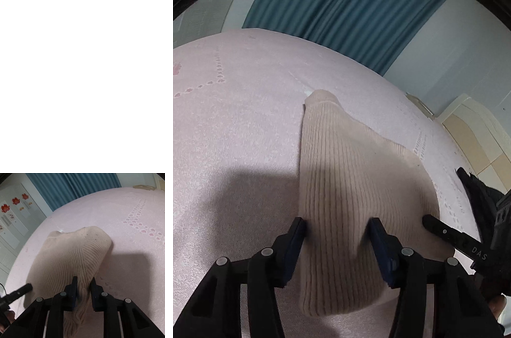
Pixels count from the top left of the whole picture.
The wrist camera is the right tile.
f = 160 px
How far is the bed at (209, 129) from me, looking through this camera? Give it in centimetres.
The range from the camera to the bed at (209, 129) is 14.6cm.

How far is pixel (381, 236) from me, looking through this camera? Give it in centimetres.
The range from the camera to pixel (381, 236) is 8.5cm.

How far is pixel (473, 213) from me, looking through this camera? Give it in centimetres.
The range from the camera to pixel (473, 213) is 50.5cm.

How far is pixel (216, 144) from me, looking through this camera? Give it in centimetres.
The range from the camera to pixel (216, 144) is 14.2cm.

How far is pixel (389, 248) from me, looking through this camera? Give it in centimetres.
The range from the camera to pixel (389, 248) is 7.4cm.

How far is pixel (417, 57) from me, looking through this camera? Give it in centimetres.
The range from the camera to pixel (417, 57) is 158.9cm.

